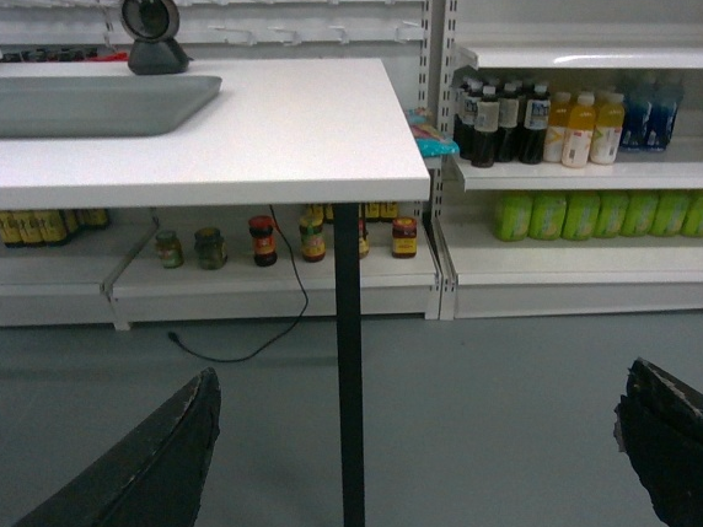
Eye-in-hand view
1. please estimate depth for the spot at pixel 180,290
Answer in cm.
Somewhere near 137.8cm.
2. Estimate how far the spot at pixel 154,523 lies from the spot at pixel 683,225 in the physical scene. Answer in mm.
About 1796mm.
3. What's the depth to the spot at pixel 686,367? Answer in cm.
About 124.5cm from the camera.
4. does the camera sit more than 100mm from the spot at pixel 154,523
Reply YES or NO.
NO
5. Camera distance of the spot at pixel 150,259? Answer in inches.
Looks like 58.8in.
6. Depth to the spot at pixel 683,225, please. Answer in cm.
About 150.2cm.
